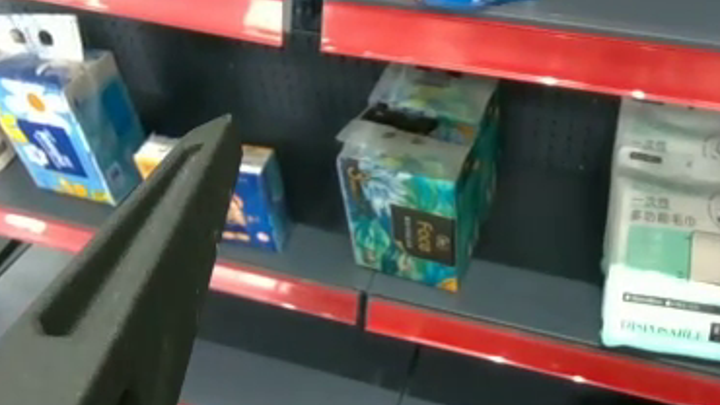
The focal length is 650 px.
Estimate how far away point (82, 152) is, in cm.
76.6
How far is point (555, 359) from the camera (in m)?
0.713
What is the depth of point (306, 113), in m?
0.918
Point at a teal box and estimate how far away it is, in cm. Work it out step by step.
Position in the image: (59, 102)
Edge pixels: (41, 60), (100, 202)
Span in pixels = sqrt((100 - 41)**2 + (202 - 60)**2) = 154 px
Actual span ~ 18.6 cm
Depth = focal length * actual span / span in pixels = 650 * 18.6 / 154 = 78.5 cm
